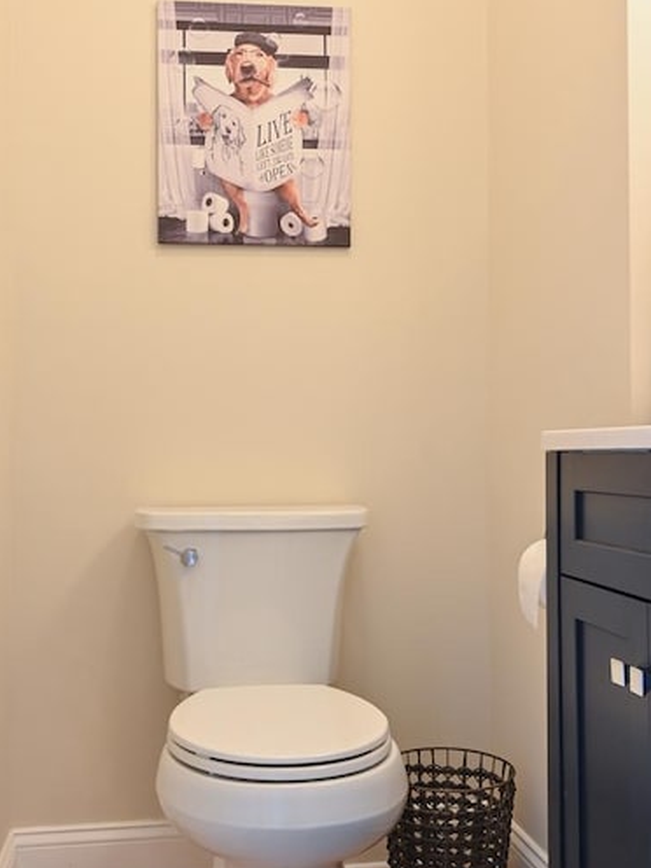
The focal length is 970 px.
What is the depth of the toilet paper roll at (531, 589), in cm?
150.6
